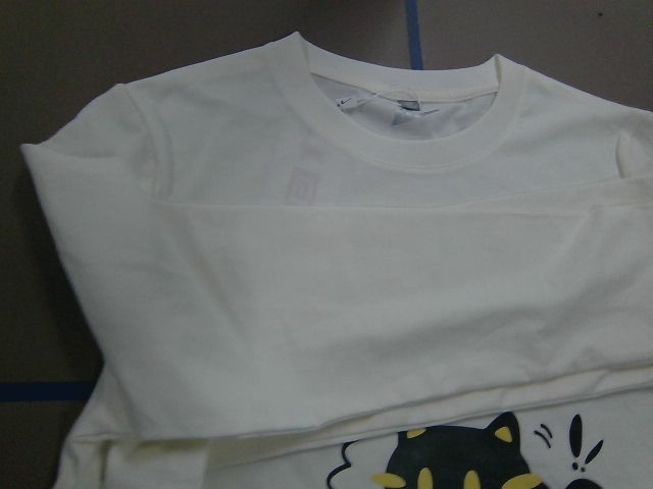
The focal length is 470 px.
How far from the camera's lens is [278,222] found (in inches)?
12.37

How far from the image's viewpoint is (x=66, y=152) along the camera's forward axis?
0.974ft

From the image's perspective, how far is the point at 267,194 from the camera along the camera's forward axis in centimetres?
31.8

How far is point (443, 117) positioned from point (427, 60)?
0.166ft

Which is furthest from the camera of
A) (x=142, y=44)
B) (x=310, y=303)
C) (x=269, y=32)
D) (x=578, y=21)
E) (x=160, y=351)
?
(x=578, y=21)

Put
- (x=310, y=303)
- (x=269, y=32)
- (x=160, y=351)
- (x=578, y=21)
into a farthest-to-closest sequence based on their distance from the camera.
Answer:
(x=578, y=21) → (x=269, y=32) → (x=310, y=303) → (x=160, y=351)

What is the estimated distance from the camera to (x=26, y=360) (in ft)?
0.860

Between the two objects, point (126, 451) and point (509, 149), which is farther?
point (509, 149)

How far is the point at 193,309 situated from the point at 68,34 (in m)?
0.210

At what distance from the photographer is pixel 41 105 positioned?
11.90 inches

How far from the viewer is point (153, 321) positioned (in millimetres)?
255

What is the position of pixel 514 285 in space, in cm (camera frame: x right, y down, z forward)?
(13.3, 2.7, 33.6)

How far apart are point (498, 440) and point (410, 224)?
15.2cm

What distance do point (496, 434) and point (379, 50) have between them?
0.947 feet

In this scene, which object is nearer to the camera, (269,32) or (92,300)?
(92,300)

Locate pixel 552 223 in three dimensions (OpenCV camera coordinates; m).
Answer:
(0.171, -0.018, 0.360)

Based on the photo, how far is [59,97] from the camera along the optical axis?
30.6 cm

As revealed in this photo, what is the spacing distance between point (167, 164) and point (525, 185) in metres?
0.262

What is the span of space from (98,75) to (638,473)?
1.465ft

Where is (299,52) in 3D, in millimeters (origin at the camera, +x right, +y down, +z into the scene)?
(-20, -145, 352)

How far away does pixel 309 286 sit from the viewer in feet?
1.003

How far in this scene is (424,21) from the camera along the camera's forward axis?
1.265 ft
